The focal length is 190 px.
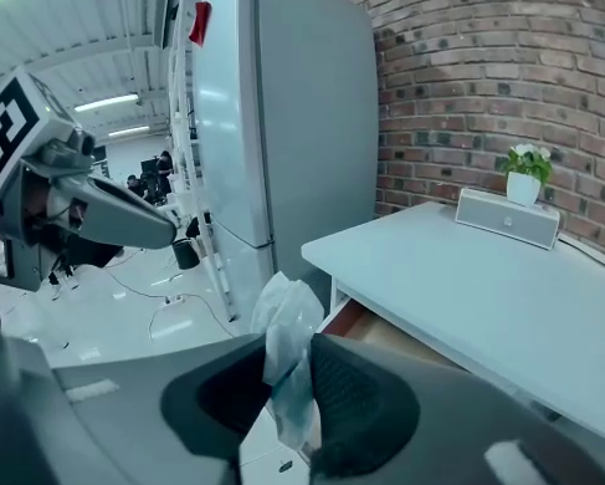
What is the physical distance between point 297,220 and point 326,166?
6.96 inches

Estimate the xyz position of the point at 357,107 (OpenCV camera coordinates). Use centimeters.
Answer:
(17.8, -43.4, 52.0)

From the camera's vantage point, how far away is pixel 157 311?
1.10 m

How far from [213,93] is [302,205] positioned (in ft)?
1.31

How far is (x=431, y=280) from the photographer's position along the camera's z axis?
0.21 m

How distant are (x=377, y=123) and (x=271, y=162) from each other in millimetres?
485

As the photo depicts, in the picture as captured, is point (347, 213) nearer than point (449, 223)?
No

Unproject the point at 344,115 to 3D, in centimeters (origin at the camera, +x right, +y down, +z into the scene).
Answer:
(12.8, -38.0, 49.5)

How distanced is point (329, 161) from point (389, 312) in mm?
447

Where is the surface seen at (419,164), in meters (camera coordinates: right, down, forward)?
(0.429, -0.285, 0.602)

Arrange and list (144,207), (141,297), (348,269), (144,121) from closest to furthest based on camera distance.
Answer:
(144,207) < (348,269) < (141,297) < (144,121)

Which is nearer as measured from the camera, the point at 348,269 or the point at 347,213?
the point at 348,269

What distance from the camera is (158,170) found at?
3.63 metres

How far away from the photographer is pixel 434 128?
0.51 metres

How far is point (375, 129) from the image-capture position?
2.012 feet

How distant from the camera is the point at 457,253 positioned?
262mm

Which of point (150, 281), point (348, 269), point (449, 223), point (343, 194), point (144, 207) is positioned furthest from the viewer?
point (150, 281)

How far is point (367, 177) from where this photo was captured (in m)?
0.65

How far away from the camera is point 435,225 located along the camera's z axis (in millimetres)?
379

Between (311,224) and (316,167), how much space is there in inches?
6.29

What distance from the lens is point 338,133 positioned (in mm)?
501

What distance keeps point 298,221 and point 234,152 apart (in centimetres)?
23.8

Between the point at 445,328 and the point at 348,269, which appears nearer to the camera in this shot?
the point at 445,328
